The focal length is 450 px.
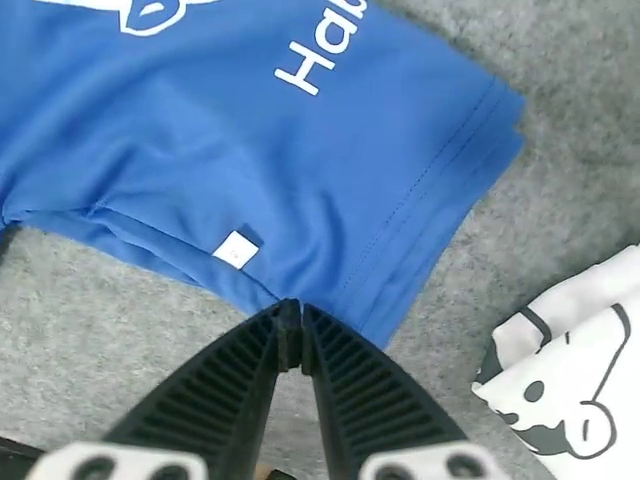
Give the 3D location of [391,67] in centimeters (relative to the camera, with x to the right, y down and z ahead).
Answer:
(2.6, -7.2, 18.8)

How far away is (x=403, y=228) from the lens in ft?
0.717

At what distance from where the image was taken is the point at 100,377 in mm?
256

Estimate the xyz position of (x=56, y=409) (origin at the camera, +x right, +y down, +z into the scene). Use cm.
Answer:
(-16.0, 9.9, 26.5)

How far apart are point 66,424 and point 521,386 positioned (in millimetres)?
256

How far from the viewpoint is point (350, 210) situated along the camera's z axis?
0.216 metres

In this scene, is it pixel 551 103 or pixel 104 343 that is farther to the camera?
pixel 104 343

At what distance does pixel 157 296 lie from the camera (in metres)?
0.237

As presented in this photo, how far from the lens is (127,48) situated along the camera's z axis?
0.182 m

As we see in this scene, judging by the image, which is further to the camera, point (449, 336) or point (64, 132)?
point (449, 336)

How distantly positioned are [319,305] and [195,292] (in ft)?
0.218

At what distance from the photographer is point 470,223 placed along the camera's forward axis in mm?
221

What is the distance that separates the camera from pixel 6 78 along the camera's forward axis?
18.9cm

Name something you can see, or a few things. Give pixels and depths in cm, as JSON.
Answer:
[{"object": "small white tag", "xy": [236, 249], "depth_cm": 21.4}, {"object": "white shirt", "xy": [570, 379], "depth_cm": 20.9}]

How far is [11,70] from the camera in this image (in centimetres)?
18.8

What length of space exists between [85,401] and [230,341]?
205 mm

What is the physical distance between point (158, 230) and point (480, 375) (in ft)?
0.553

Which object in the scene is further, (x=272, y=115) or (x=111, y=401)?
(x=111, y=401)
